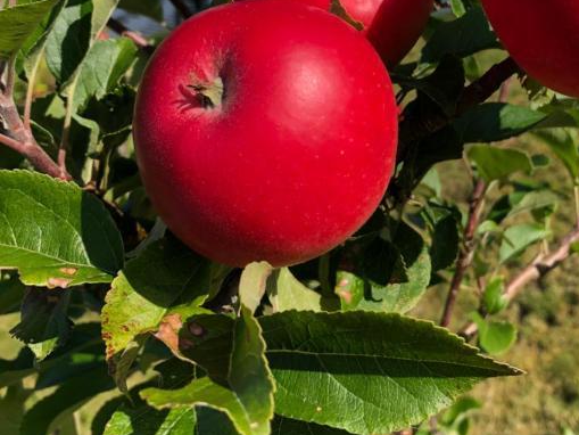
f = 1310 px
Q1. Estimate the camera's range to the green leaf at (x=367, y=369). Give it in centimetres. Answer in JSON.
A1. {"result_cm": 36.2}

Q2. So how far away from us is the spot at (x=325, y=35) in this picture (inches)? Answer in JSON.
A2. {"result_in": 14.2}

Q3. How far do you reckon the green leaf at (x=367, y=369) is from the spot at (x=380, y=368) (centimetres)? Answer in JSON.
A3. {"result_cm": 0.4}

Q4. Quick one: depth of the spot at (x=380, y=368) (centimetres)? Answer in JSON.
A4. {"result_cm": 36.0}

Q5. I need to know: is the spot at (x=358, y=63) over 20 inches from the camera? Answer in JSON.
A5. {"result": false}

